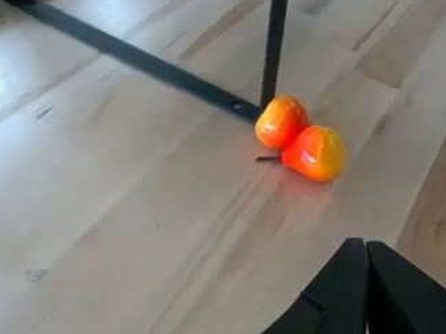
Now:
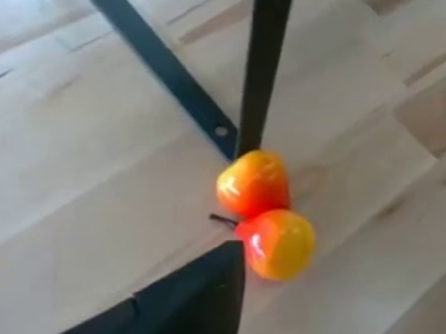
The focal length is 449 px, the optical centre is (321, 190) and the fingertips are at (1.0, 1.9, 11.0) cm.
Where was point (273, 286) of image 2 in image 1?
[327, 188]
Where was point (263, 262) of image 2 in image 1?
[317, 165]
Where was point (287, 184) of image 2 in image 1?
[308, 116]
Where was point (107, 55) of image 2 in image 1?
[125, 80]
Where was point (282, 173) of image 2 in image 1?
[302, 108]
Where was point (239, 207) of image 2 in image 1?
[279, 139]
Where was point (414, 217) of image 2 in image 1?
[399, 127]
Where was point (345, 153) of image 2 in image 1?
[333, 100]
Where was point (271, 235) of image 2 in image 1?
[316, 142]
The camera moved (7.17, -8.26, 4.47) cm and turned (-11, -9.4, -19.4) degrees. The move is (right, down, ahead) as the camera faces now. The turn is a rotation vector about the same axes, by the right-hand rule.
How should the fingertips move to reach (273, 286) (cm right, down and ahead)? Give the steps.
In image 1: (327, 188)
Lens distortion: small
With the camera's turn undone = (327, 188) rotated by (11, 9.4, 19.4) degrees = (416, 116)
Shift in y = 116 − 286 = -170 px
Pixels from centre = 116 − 190 = -74 px
Depth = (focal length × move down − pixels from centre × move ahead) / shift = (449 × (-8.26) − (-74) × 4.47) / (-170) = (-3708.74 − (-330.78)) / (-170) = -3377.96 / (-170) = 19.9 cm
Right of the camera = (x − centre x) × depth / focal length = (273 − 321) × 19.9 / 449 = -2.1 cm
Down from the camera = (y − centre y) × depth / focal length = (286 − 190) × 19.9 / 449 = 4.3 cm
From the fingertips = (right, down, depth) − fingertips = (-2.1, 4.3, 19.9) − (1.0, 1.9, 11.0) = (-3.1, 2.4, 8.9) cm
Would the fingertips close on that exact spot? no
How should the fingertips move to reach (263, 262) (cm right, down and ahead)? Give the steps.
In image 1: (317, 165)
Lens distortion: small
With the camera's turn undone = (317, 165) rotated by (11, 9.4, 19.4) degrees = (415, 90)
Shift in y = 90 − 262 = -172 px
Pixels from centre = 90 − 190 = -100 px
Depth = (focal length × move down − pixels from centre × move ahead) / shift = (449 × (-8.26) − (-100) × 4.47) / (-172) = (-3708.74 − (-447)) / (-172) = -3261.74 / (-172) = 19.0 cm
Right of the camera = (x − centre x) × depth / focal length = (263 − 321) × 19.0 / 449 = -2.5 cm
Down from the camera = (y − centre y) × depth / focal length = (262 − 190) × 19.0 / 449 = 3.0 cm
From the fingertips = (right, down, depth) − fingertips = (-2.5, 3.0, 19.0) − (1.0, 1.9, 11.0) = (-3.5, 1.1, 8.0) cm
Would the fingertips close on that exact spot? no
